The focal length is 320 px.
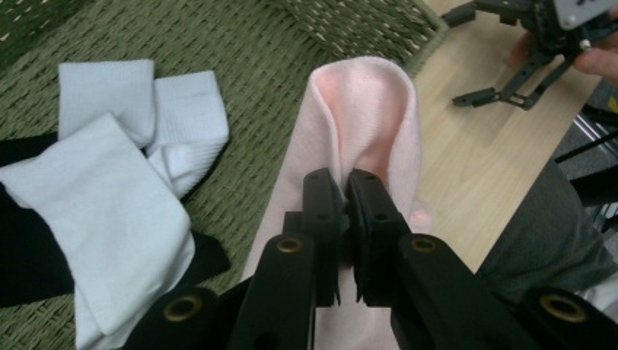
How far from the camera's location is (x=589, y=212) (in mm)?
1241

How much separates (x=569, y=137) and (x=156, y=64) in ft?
5.193

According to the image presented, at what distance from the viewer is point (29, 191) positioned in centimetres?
21.7

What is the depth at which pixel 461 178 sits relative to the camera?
334 millimetres

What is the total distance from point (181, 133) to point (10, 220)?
12.8 cm

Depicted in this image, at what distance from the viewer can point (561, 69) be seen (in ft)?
0.956

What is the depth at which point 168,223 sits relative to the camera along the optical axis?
224mm

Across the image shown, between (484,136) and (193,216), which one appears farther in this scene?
(484,136)

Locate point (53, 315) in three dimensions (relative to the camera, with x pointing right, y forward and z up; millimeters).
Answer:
(-191, 234, -105)

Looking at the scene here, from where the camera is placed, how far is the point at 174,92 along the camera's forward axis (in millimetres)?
262

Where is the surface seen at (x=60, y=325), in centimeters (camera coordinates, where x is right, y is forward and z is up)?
(-18.6, 23.5, -11.2)

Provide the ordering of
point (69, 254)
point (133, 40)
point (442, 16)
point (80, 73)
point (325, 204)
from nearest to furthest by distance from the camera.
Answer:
point (325, 204), point (69, 254), point (80, 73), point (133, 40), point (442, 16)

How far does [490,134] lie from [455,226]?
0.112m

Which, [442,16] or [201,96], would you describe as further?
[442,16]

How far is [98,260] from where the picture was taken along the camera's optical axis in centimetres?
21.1

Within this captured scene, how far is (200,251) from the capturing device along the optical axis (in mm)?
250

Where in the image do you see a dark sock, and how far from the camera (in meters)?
[29, 255], 0.223 meters

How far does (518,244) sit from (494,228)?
13.5cm
